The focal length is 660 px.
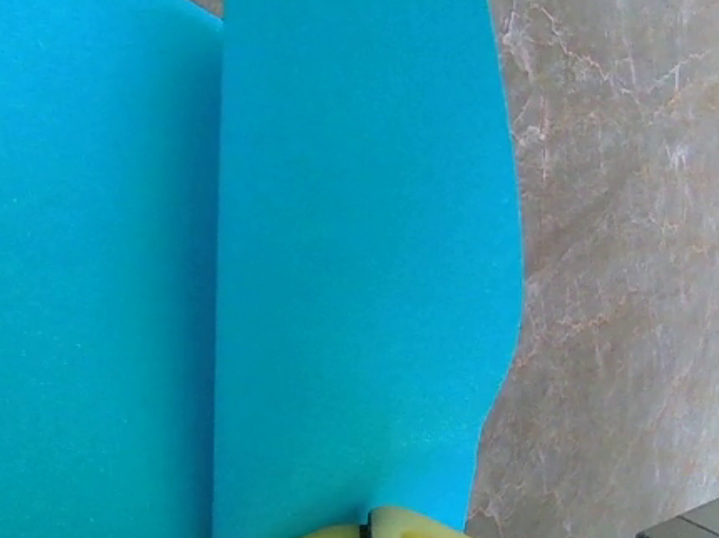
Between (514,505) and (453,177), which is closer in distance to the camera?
(453,177)

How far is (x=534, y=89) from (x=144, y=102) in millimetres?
106

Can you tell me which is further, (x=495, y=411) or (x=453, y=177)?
(x=495, y=411)

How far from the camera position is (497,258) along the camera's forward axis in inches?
3.16

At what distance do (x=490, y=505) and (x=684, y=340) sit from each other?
17.2cm

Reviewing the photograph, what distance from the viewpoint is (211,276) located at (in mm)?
74

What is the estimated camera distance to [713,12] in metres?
0.292

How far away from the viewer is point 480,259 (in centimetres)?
8.0

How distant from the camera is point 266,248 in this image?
72mm

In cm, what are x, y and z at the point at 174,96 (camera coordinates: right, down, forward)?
(-1.9, -1.8, 7.0)

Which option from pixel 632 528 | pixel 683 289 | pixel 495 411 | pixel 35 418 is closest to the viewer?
pixel 35 418

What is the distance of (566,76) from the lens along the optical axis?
165 mm

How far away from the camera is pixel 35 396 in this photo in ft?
0.197

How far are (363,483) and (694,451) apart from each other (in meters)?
0.263

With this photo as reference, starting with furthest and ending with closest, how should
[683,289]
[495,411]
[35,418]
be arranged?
[683,289] > [495,411] > [35,418]

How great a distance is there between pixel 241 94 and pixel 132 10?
13mm

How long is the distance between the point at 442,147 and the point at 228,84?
0.024 meters

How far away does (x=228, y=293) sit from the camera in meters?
0.072

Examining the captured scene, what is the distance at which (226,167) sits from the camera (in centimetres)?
6.9

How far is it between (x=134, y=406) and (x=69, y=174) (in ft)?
0.079

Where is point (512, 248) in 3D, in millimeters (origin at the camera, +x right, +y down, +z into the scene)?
(19, -3, 81)

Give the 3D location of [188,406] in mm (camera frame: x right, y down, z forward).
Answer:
(-19, 15, 72)
